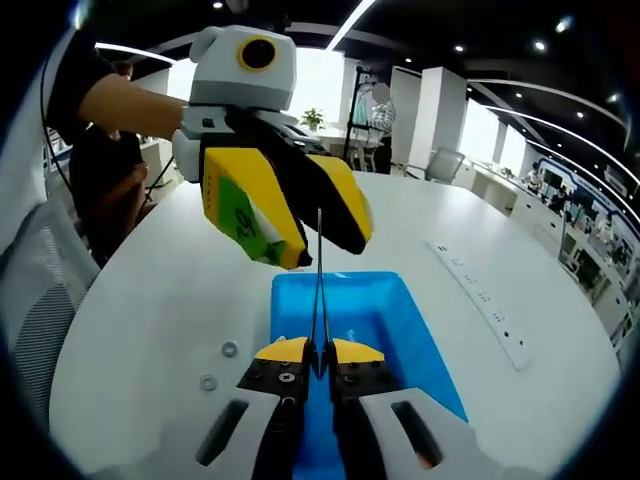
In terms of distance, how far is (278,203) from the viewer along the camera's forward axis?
6.2cm

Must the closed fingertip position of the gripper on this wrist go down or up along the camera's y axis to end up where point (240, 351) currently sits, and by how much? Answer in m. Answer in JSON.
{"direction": "down", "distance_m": 0.036}

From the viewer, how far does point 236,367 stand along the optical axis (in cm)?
15.1

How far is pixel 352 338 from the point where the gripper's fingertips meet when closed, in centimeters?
7.5

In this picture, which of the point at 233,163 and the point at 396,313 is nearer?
the point at 233,163

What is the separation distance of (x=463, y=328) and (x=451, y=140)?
4.340 meters

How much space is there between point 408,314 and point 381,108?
2223 millimetres

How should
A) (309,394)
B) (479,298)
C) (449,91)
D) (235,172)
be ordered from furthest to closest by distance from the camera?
1. (449,91)
2. (479,298)
3. (309,394)
4. (235,172)

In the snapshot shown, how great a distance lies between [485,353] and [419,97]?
16.160ft

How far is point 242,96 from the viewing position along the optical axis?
0.109m

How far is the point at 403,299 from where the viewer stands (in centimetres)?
18.1

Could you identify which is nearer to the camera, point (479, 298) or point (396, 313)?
point (396, 313)

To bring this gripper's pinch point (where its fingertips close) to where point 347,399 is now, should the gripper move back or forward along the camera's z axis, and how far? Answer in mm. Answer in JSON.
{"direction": "back", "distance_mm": 68}

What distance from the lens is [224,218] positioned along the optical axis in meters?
0.073

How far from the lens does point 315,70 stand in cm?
304.9

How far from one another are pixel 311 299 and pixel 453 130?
174.88 inches

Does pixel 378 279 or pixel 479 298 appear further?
pixel 479 298

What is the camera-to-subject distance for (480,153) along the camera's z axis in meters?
3.564

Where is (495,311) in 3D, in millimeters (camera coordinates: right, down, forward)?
(256, 99, 220)

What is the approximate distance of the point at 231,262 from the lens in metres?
0.266

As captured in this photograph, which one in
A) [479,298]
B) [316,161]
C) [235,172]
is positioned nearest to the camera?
[235,172]

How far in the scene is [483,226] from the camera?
47.4 cm

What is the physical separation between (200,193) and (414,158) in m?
4.216

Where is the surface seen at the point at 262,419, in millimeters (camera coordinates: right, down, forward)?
(-17, 51, 44)

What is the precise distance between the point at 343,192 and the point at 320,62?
178.28 inches

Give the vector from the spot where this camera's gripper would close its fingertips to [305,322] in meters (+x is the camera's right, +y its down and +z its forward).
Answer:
(-0.020, 0.016, 0.075)

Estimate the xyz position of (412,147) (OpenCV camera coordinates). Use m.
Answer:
(1.859, -1.974, 3.698)
